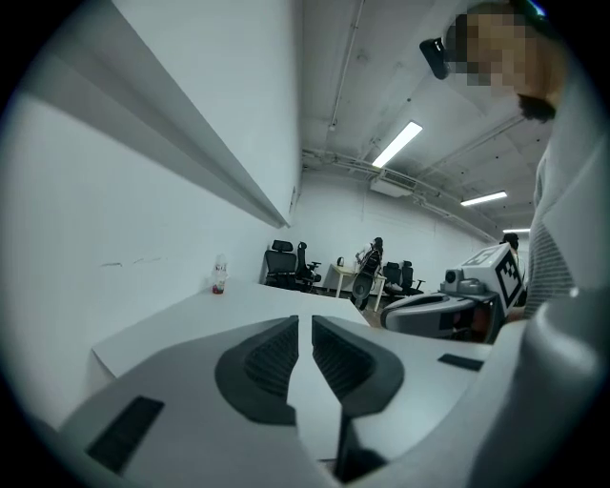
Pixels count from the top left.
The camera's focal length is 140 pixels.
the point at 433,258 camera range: 3.8 m
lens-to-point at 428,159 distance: 2.3 m
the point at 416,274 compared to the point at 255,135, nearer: the point at 255,135
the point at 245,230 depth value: 1.3 m
